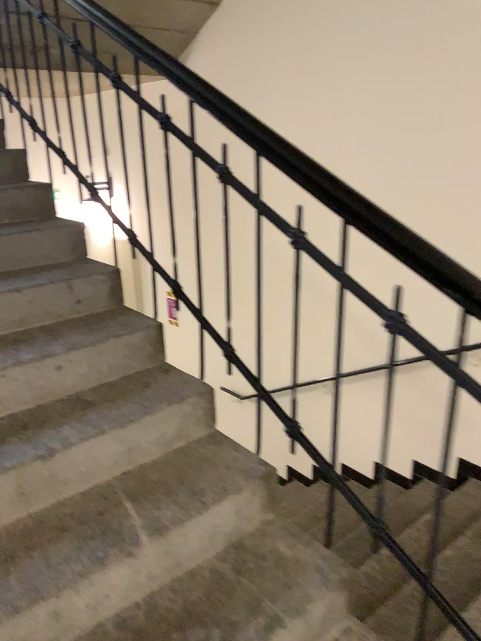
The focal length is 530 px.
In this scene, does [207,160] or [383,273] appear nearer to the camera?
[207,160]

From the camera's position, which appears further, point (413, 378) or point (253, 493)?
point (413, 378)

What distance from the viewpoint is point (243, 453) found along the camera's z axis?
5.27 ft

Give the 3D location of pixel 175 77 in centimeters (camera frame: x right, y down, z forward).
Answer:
(-19, -71, 160)

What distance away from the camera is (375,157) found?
3.26 meters

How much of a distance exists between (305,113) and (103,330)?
245 centimetres

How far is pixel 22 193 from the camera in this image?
241cm

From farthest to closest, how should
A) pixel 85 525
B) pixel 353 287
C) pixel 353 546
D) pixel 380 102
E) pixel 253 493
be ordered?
1. pixel 380 102
2. pixel 353 546
3. pixel 253 493
4. pixel 85 525
5. pixel 353 287

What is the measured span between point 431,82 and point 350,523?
2500 mm

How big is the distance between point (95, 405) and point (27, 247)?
0.87 m

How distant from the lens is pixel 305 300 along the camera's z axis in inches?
148

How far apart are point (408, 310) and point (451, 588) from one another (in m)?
1.59

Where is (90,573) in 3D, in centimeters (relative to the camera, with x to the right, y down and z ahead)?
(-35, 61, 124)

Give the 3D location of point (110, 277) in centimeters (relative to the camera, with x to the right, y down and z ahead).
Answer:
(-52, -14, 212)

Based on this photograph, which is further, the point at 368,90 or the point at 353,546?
the point at 368,90

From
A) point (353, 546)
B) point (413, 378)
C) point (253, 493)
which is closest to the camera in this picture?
point (253, 493)

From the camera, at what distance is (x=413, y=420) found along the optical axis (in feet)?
11.3

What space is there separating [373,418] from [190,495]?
8.45ft

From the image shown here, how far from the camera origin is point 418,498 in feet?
10.8

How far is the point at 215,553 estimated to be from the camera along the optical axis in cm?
143

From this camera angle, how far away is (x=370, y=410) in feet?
12.3

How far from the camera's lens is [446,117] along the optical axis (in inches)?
112

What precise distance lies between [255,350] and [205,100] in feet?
2.50
